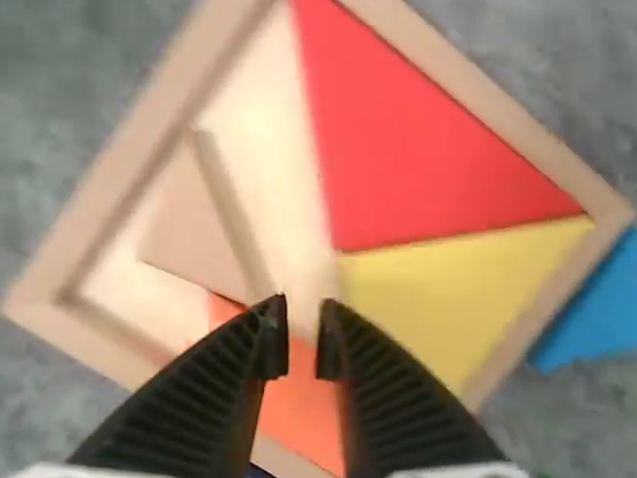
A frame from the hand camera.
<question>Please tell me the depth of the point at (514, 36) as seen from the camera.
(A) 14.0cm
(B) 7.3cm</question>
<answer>A</answer>
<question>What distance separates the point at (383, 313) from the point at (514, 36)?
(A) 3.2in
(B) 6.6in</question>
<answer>A</answer>
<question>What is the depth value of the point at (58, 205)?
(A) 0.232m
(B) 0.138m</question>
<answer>B</answer>
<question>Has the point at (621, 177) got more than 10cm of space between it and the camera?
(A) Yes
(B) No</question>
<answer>A</answer>
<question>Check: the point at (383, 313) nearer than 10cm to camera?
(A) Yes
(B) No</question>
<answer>B</answer>
